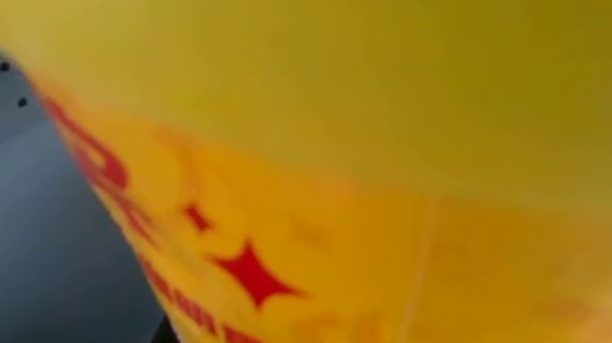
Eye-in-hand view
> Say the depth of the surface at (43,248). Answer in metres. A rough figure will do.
0.29
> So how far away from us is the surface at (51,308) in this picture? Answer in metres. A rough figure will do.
0.27
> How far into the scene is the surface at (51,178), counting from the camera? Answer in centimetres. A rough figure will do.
32
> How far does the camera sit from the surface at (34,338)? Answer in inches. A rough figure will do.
10
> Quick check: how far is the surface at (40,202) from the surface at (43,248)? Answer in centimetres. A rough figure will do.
3
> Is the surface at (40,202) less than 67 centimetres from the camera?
yes
